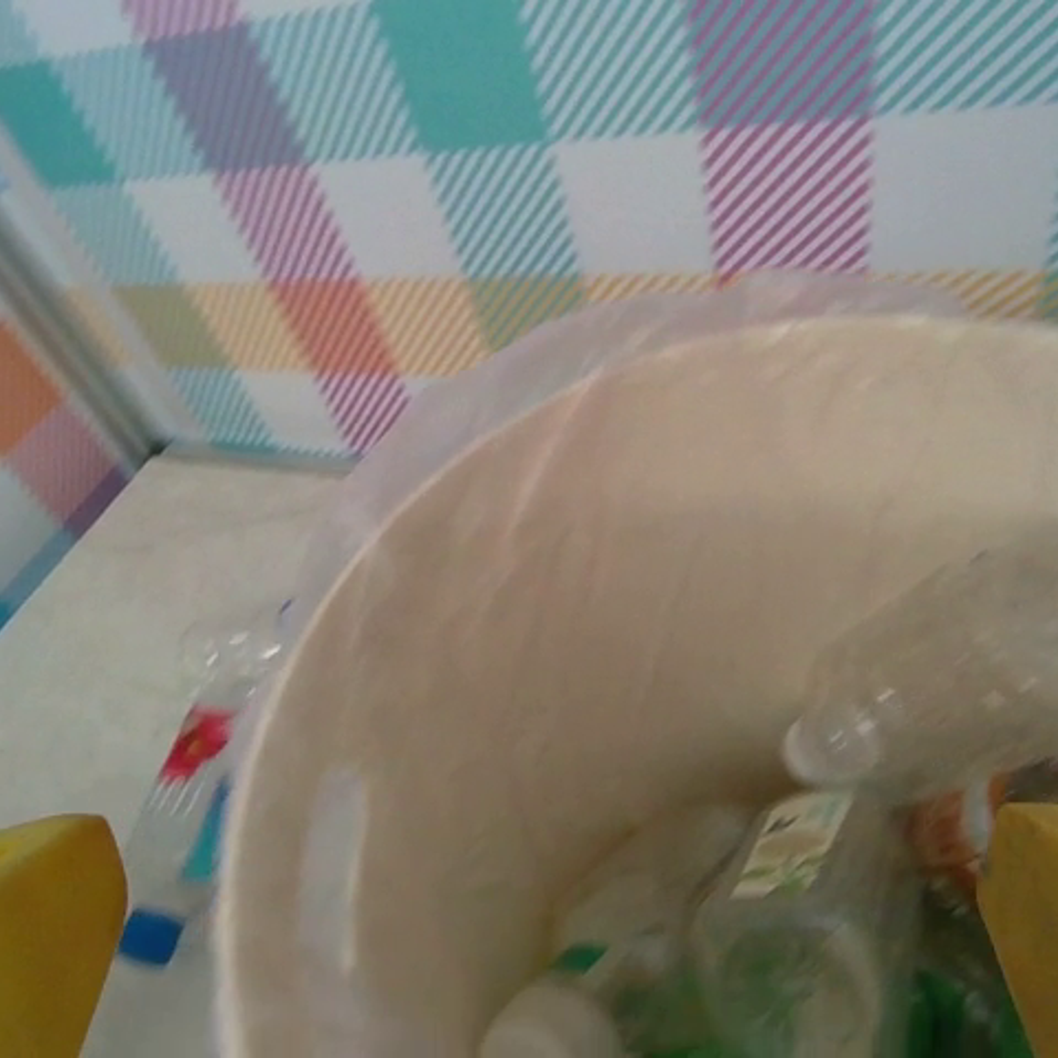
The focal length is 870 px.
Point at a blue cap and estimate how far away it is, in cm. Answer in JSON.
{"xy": [153, 931], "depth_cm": 46.1}
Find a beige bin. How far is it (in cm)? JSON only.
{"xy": [563, 649], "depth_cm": 31.1}
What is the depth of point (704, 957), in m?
0.278
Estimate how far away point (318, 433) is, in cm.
78.8
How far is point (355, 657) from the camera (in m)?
0.228
